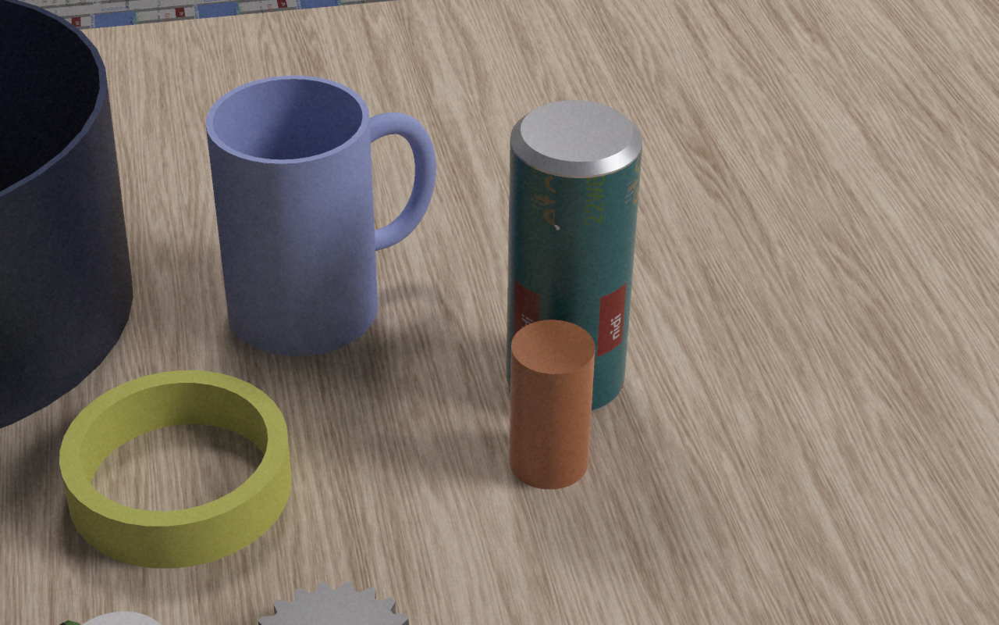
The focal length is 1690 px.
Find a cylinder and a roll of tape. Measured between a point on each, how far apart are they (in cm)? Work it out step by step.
Cylinder: at (550, 403), depth: about 67.6 cm
Roll of tape: at (183, 527), depth: about 65.7 cm
Offset in the image plane: about 15.1 cm
Depth offset = 67.6 - 65.7 = 1.9 cm
Straight-line distance = sqrt(offset in the image plane^2 + depth offset^2) = sqrt(15.1^2 + 1.9^2) = 15.2 cm
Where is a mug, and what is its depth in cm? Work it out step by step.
Pixel: (304, 209)
Edge pixels: (313, 76), (344, 345)
Span in the image = sqrt((344 - 313)^2 + (345 - 76)^2) = 271 px
Real span: about 12.2 cm
Distance from the camera = focal length * real span / span in the image = 1690 * 12.2 / 271 = 76.1 cm
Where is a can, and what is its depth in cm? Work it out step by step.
Pixel: (574, 229)
Edge pixels: (508, 250), (633, 259)
Span in the image = sqrt((633 - 508)^2 + (259 - 250)^2) = 125 px
Real span: about 5.2 cm
Distance from the camera = focal length * real span / span in the image = 1690 * 5.2 / 125 = 70.3 cm
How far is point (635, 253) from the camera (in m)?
0.834
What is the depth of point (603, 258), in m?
0.686
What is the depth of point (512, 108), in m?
0.936
